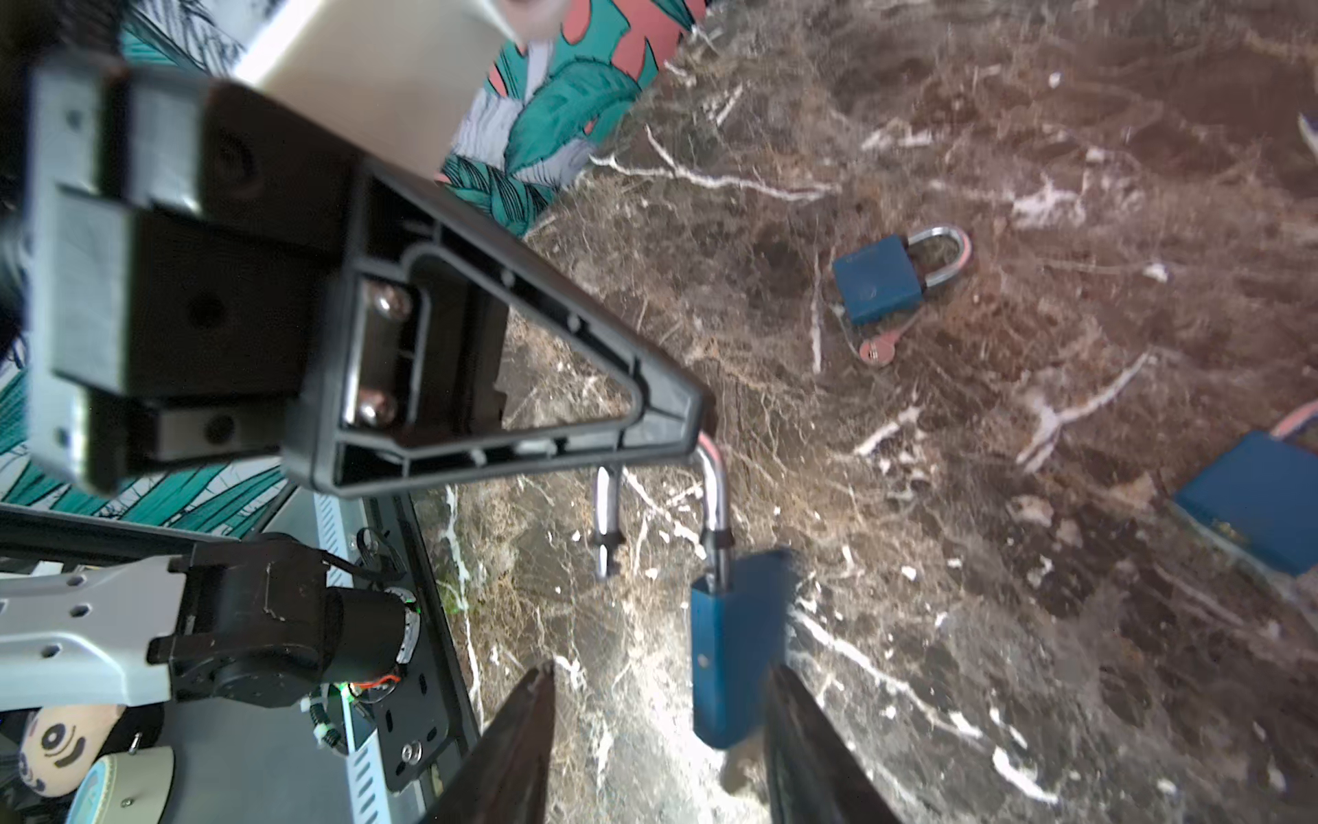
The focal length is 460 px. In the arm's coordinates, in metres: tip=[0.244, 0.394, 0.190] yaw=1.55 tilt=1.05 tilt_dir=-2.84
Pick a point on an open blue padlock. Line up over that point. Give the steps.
Open blue padlock: pixel (735, 643)
Spot straight below the gripper: (679, 692)
Gap right in the picture ≈ 0.015 m
Gap up in the picture ≈ 0.008 m
Picture right, in the arm's axes = (cos(yaw), sin(yaw)) = (cos(1.55), sin(1.55)) = (0.021, 1.000)
Picture up, in the arm's axes = (-sin(yaw), cos(yaw)) = (-1.000, 0.021)
Move = gap right × picture right + gap up × picture up = 0.015 × (0.021, 1.000) + 0.008 × (-1.000, 0.021) = (-0.008, 0.015) m
Target = tip + move = (0.244, 0.394) + (-0.008, 0.015) = (0.236, 0.409) m
Length of the move = √((-0.008)² + 0.015²) = 0.017 m
Already lined up (within 0.02 m)? 0.017 < 0.02, so yes
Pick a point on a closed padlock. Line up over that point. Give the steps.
Closed padlock: pixel (894, 275)
Spot straight below the gripper: (679, 692)
Gap right in the picture ≈ 0.082 m
Gap up in the picture ≈ 0.198 m
Picture right, in the arm's axes = (cos(yaw), sin(yaw)) = (cos(1.55), sin(1.55)) = (0.021, 1.000)
Picture up, in the arm's axes = (-sin(yaw), cos(yaw)) = (-1.000, 0.021)
Move = gap right × picture right + gap up × picture up = 0.082 × (0.021, 1.000) + 0.198 × (-1.000, 0.021) = (-0.196, 0.086) m
Target = tip + move = (0.244, 0.394) + (-0.196, 0.086) = (0.048, 0.480) m
Length of the move = √((-0.196)² + 0.086²) = 0.214 m
Already lined up (within 0.02 m)? 0.214 ≥ 0.02, so no
